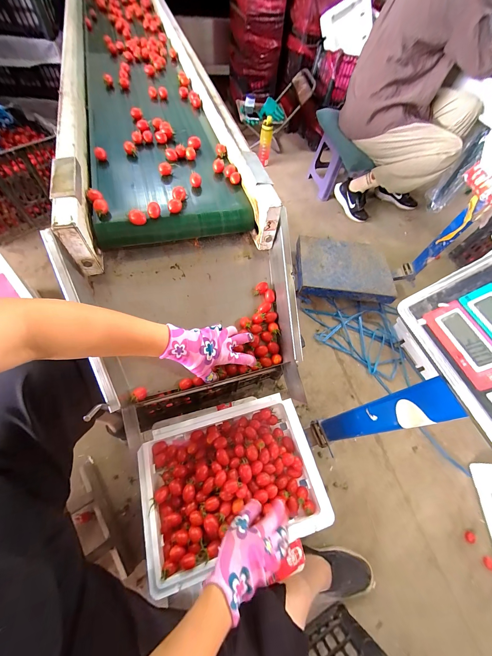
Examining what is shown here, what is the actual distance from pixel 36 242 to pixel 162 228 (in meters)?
0.93

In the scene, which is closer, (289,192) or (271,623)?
(271,623)

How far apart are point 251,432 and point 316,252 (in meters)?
0.82

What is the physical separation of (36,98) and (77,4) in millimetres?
472

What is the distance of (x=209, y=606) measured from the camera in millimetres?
306

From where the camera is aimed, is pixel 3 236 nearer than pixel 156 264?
No

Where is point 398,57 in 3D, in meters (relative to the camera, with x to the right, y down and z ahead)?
(0.568, -1.005, 0.897)

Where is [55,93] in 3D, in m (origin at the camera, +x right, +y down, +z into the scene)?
(-0.881, -1.085, 1.117)

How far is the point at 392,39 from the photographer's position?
862mm

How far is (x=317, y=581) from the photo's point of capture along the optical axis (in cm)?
53.9

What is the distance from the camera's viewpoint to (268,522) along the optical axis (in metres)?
0.40

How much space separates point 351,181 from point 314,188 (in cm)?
23.8

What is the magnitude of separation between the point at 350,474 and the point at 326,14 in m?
2.05

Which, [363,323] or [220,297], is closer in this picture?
[220,297]

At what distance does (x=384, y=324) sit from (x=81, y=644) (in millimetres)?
1117

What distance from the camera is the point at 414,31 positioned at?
33.08 inches

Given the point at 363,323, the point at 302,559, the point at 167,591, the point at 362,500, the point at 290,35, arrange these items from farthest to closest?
the point at 290,35
the point at 363,323
the point at 362,500
the point at 302,559
the point at 167,591

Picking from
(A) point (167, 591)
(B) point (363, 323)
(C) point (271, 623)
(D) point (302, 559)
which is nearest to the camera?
(C) point (271, 623)

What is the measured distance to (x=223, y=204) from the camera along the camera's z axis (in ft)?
1.77

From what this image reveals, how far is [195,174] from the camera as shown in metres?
0.50

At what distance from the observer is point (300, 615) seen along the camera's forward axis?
1.499 feet

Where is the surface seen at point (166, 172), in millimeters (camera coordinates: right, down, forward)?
(-167, -329, 510)

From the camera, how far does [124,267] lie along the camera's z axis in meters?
0.49
